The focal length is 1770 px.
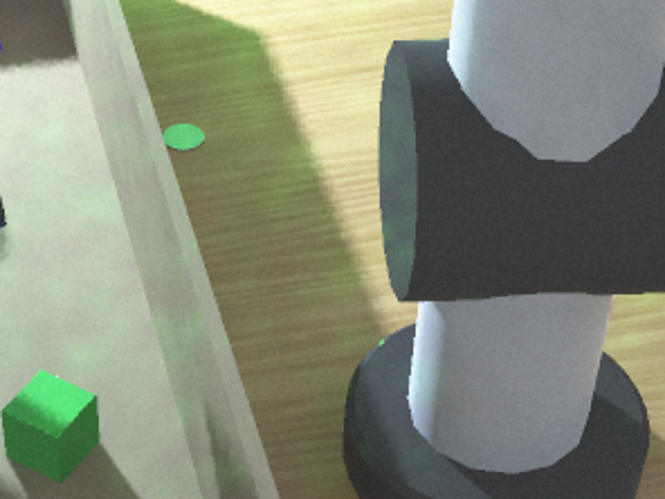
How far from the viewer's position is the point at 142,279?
0.927 metres

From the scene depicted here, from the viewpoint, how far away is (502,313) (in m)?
0.738

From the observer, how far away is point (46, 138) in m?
1.021

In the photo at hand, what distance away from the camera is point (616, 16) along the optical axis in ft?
2.125

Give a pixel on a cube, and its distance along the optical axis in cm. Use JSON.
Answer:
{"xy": [50, 425], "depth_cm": 80.6}

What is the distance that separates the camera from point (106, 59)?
37.18 inches

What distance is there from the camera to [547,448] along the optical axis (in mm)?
796

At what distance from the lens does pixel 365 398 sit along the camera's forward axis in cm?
83.1
